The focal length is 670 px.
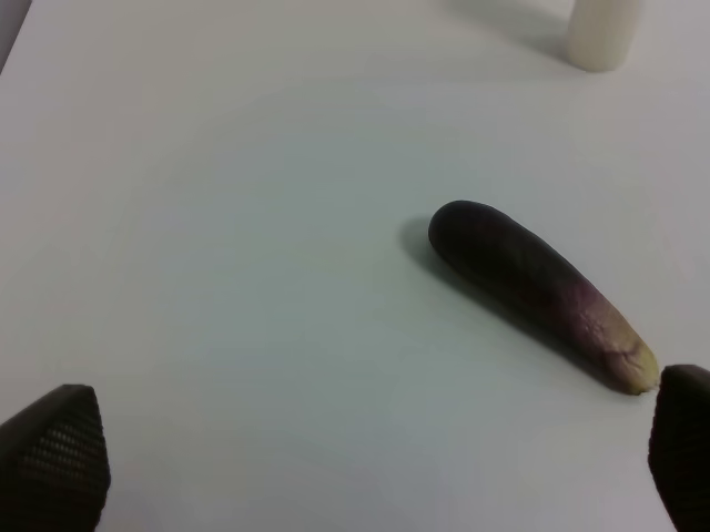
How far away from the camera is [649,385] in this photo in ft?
1.209

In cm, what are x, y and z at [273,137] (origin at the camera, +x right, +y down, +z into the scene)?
(-6.0, -9.2, 47.9)

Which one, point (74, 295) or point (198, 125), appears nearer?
point (74, 295)

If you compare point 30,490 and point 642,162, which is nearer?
point 30,490

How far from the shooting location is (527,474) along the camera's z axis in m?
0.354

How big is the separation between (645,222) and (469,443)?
0.637 feet

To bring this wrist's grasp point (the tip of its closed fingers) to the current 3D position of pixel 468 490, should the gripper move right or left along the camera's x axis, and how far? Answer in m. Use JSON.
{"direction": "right", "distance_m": 0.053}

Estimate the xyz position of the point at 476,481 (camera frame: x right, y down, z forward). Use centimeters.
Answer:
(6.1, 11.1, 35.2)

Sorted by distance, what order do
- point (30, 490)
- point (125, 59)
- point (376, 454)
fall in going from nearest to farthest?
point (30, 490) < point (376, 454) < point (125, 59)

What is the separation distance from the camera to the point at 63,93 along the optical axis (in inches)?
19.69

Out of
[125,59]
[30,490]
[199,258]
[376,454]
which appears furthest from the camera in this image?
[125,59]

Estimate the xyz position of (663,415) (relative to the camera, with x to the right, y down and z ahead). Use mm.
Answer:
(52, 25, 116)

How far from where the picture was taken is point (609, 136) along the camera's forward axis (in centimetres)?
48.3

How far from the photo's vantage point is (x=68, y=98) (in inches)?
19.58

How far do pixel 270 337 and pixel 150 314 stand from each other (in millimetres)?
73

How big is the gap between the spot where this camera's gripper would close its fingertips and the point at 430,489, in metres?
0.247

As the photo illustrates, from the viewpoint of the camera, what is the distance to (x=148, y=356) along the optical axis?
1.272 ft

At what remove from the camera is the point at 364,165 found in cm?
46.6

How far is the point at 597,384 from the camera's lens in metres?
0.382

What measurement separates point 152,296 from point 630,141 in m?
0.341

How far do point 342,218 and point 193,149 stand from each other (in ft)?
0.394

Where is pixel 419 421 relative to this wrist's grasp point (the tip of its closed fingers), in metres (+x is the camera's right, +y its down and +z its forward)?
(0.030, 0.056, 0.248)

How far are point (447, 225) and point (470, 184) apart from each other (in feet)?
0.214

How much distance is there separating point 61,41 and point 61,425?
507 mm

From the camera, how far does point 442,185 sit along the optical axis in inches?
18.00

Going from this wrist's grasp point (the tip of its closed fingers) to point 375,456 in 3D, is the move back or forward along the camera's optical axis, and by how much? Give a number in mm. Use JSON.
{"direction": "forward", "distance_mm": 238}
